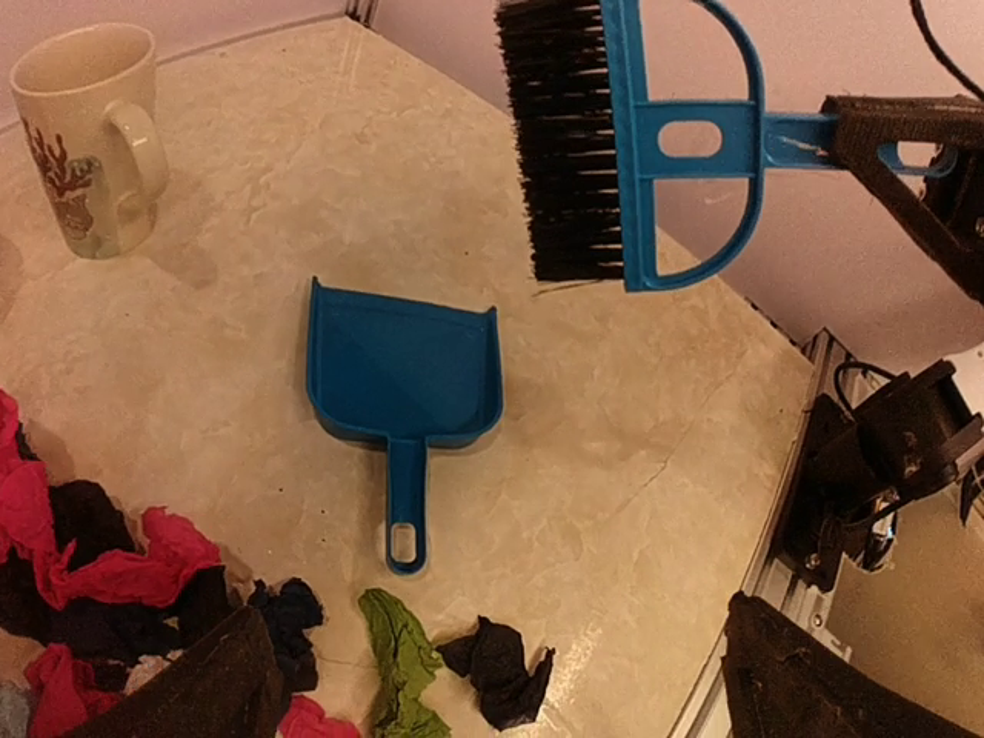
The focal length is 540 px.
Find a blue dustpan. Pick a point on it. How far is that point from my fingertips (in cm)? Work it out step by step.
Where the fingertips would meet: pixel (500, 638), depth: about 9.4 cm
Blue dustpan: pixel (405, 375), depth: about 33.1 cm
Ahead = object depth - fingertip depth = 33.1 - 9.4 = 23.7 cm
Right of the fingertips: about -5.6 cm
Down from the fingertips: about -4.7 cm
Total distance = sqrt(ahead^2 + right^2 + down^2) = sqrt(23.7^2 + (-5.6)^2 + (-4.7)^2) = 24.8 cm
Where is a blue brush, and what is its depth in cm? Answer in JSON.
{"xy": [589, 123], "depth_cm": 14.9}
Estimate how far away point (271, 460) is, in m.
0.278
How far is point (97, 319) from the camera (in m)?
0.279
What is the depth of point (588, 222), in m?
0.167
